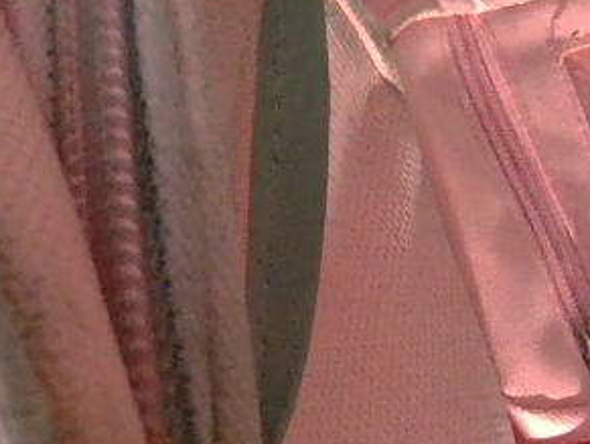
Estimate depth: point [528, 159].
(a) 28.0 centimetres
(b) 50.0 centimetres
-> a
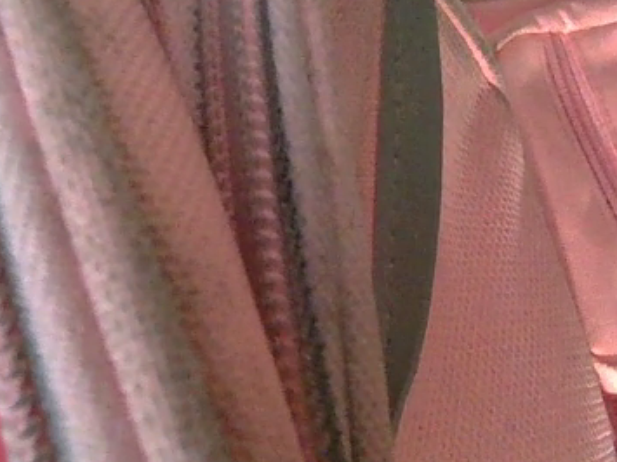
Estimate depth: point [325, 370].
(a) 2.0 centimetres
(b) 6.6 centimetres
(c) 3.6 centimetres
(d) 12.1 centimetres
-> b
